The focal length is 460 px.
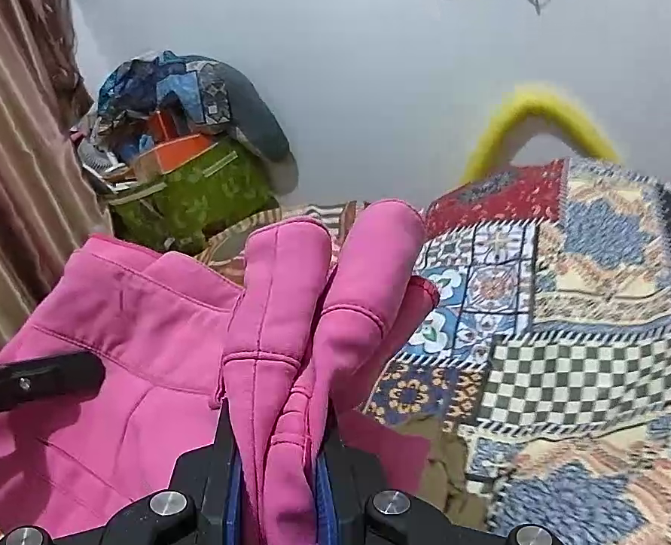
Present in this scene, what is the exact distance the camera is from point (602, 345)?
1.348 feet

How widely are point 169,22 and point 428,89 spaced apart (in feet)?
3.351

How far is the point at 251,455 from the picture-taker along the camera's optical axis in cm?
9.1

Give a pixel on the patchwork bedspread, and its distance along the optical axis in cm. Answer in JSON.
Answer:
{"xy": [663, 372], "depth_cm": 33.2}

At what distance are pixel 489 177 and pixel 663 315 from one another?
38.6 cm

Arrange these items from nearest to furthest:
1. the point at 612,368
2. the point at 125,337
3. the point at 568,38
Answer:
the point at 125,337 → the point at 612,368 → the point at 568,38

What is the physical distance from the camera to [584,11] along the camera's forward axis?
0.981 m

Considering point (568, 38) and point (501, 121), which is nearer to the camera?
point (568, 38)

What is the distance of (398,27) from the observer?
1255mm

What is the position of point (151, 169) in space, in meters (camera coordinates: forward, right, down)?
(1.408, -0.588, -0.343)

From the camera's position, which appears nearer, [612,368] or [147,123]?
[612,368]

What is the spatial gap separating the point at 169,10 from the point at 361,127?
0.881m

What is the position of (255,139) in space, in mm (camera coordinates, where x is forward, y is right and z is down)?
(1592, -274, -474)

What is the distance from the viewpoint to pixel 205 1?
1.433 meters

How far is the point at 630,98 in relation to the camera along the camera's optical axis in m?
1.057

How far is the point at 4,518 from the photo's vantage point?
0.136 m

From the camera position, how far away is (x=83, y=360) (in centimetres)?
17.2

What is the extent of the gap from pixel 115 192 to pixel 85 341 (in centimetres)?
156.0

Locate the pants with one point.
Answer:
[132, 372]
